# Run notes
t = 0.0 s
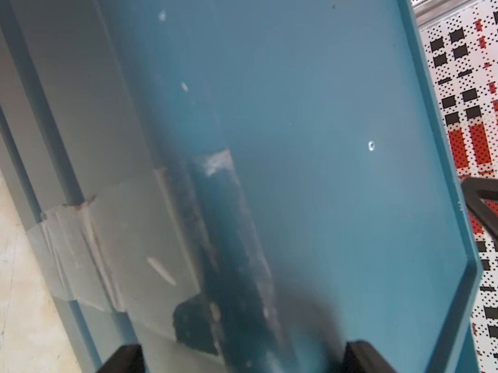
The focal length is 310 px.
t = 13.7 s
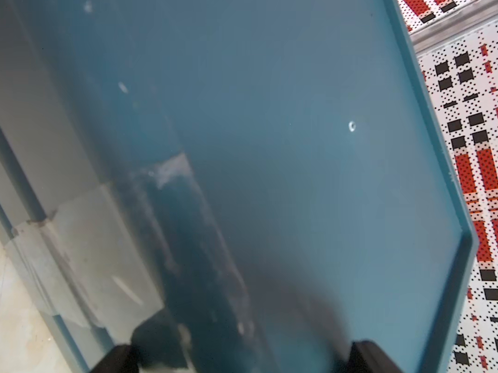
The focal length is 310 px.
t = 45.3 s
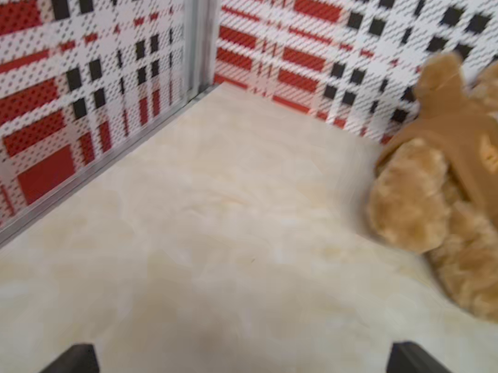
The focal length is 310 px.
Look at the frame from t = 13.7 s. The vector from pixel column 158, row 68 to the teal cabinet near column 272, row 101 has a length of 3.8 centimeters.
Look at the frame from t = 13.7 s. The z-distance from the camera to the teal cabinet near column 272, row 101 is 9.3 centimeters.
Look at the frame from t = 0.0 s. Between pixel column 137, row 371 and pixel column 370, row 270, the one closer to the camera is pixel column 137, row 371.
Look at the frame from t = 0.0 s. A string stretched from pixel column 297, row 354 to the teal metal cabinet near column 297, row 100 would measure 7.1 centimeters.
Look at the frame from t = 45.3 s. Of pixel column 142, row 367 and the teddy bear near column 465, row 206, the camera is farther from the teddy bear near column 465, row 206.
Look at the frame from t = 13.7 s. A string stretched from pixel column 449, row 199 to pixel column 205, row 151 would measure 19.0 centimeters.
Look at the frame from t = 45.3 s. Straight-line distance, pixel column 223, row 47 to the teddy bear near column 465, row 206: 41.1 centimeters.
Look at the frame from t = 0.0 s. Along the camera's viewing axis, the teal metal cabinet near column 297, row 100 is 10.4 centimeters out.
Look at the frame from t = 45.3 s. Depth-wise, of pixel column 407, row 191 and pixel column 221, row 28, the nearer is pixel column 407, row 191.
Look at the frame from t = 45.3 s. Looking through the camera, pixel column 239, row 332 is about 24.0 centimeters away.
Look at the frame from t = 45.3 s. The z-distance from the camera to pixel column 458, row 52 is 41.5 centimeters.
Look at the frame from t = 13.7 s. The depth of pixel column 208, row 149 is 7.2 centimeters.
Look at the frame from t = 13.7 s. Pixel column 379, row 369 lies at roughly 8.2 centimeters from the camera.
